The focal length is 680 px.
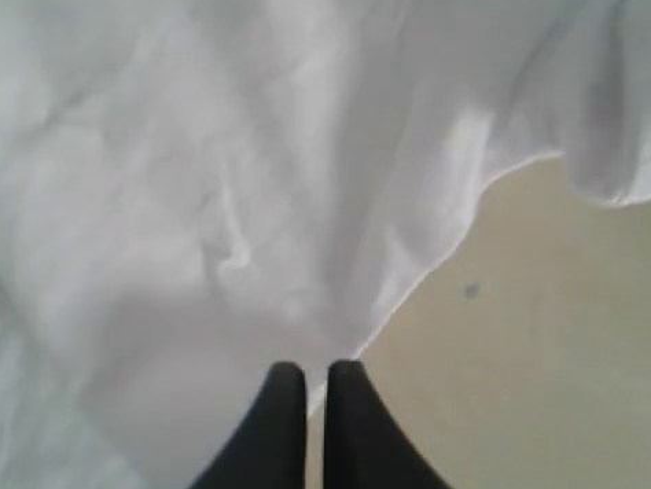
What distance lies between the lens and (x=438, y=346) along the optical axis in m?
0.22

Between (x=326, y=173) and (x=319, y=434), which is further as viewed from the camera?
(x=326, y=173)

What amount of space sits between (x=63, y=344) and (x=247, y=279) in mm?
63

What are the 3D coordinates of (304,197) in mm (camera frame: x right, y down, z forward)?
(-6, -14, 200)

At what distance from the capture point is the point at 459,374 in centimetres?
21.9

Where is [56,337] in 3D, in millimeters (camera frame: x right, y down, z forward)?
(-85, 29, 215)

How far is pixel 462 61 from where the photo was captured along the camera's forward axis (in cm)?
18.6

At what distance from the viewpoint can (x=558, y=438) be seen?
0.23 meters

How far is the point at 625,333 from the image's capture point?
0.21 metres

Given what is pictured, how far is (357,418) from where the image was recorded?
3.74 inches

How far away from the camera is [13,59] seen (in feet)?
0.62

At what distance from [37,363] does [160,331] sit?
1.61 inches

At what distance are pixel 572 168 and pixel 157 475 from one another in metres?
0.17

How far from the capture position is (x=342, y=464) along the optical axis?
0.280 ft

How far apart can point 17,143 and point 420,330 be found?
0.437ft

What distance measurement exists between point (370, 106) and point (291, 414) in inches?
4.54

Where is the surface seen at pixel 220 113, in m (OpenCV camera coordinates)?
(-0.030, -0.038, 0.193)

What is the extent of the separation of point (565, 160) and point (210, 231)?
0.346ft

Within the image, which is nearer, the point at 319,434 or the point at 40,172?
the point at 319,434

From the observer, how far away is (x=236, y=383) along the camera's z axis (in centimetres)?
22.0
